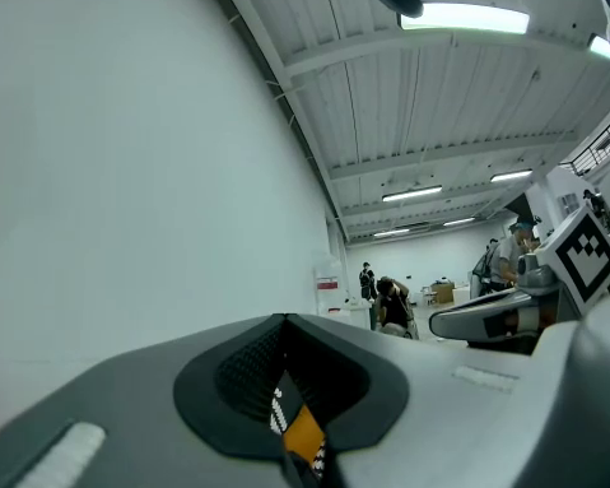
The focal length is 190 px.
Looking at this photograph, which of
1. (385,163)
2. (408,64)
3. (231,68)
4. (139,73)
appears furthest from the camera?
(385,163)

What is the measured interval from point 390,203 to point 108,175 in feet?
15.159

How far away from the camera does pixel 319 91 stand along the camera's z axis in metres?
1.539

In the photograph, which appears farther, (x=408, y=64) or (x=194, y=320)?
(x=408, y=64)

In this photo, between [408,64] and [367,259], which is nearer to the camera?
[408,64]

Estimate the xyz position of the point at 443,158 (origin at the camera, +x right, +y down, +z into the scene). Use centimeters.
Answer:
(210.2, -121.3, 242.1)

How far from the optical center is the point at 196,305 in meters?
0.462

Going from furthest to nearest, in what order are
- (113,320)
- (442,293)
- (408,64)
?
1. (442,293)
2. (408,64)
3. (113,320)

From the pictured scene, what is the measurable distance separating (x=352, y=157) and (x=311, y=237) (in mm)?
1532

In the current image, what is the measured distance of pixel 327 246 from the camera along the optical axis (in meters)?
2.799

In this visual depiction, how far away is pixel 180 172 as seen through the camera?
1.485ft

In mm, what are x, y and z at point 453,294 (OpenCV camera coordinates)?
(3660, 1295, 4160)

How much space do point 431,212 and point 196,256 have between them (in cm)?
584.4

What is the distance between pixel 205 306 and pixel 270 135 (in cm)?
118.8

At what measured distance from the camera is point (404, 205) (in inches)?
167.48

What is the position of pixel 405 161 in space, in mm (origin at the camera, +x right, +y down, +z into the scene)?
(1521, -1195, 2578)

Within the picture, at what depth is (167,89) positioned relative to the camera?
39.0 centimetres

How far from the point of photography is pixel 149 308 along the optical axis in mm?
328

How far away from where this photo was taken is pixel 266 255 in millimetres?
917

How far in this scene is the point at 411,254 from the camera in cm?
541.5

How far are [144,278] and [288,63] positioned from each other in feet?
5.583

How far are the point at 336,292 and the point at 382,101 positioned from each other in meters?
1.995

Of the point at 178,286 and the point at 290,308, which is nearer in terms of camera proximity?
the point at 178,286
